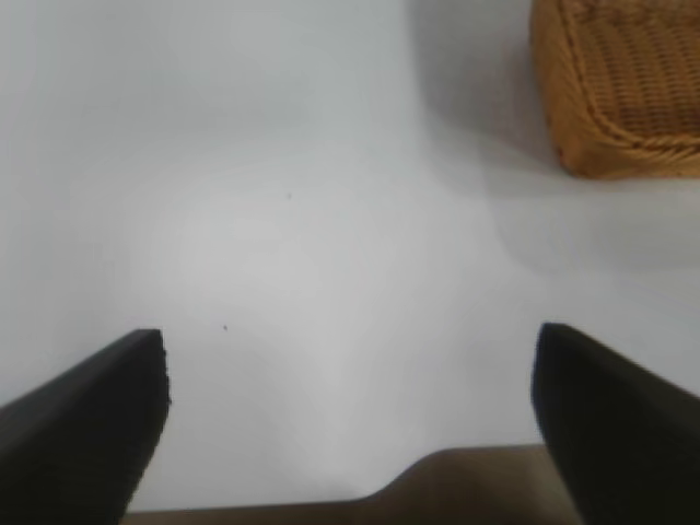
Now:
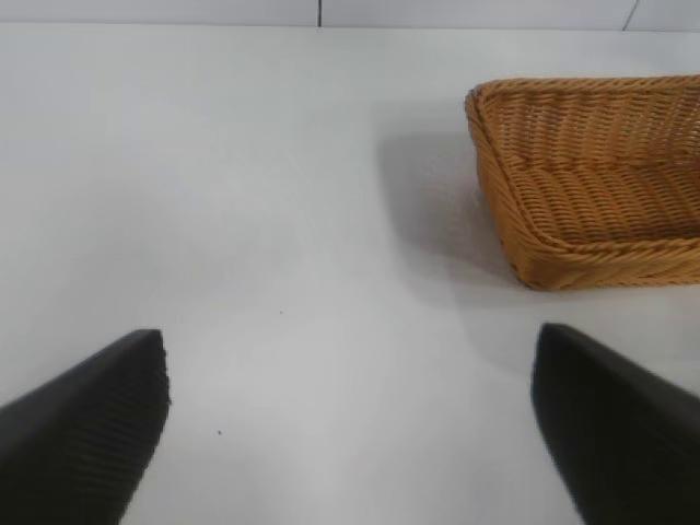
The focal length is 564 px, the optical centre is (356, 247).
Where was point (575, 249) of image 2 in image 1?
[643, 144]
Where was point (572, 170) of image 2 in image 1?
[643, 24]
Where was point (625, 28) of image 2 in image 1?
out of view
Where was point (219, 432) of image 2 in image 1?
[223, 327]
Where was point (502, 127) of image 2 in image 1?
out of view
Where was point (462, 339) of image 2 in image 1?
[491, 233]
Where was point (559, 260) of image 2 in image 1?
[620, 156]
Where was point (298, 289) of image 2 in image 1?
[310, 167]
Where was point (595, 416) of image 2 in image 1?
on the gripper
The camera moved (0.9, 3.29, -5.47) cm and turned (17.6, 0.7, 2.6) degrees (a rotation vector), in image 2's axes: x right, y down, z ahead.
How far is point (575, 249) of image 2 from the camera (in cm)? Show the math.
Same point in image 1: (643, 144)
Lens distortion: small
Corrected for the turn = (643, 144) rotated by (-17.6, -0.7, -2.6) degrees = (630, 306)
Shift in y = 306 - 249 = 57 px
Pixels from centre = 306 - 247 = 59 px
Depth = (focal length * move down - pixels from centre * move ahead) / shift = (564 * 3.29 - 59 * (-5.47)) / 57 = (1855.56 - (-322.73)) / 57 = 2178.29 / 57 = 38.2 cm
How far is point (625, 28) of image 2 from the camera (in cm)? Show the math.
Same point in image 1: out of view, so can't triangulate
Depth: about 73.0 cm
